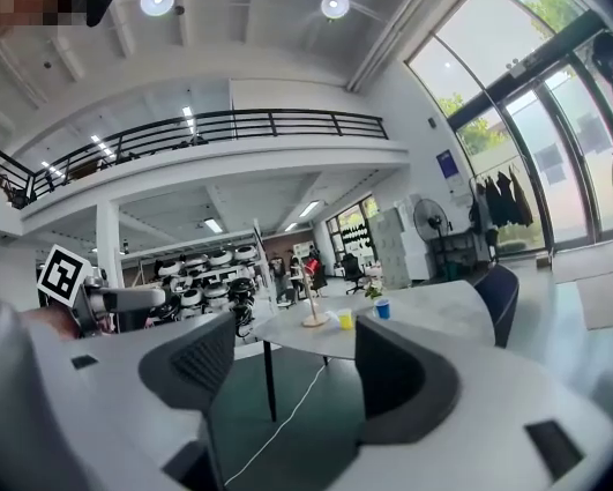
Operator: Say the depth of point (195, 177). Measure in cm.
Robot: 189.4 centimetres
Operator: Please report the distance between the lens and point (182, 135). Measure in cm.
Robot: 206.7 centimetres
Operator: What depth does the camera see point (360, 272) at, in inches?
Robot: 185.1 inches
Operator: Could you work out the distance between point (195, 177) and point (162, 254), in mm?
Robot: 1324 millimetres
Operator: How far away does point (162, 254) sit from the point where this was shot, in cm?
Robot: 216.5 centimetres
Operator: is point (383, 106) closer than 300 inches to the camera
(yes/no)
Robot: yes
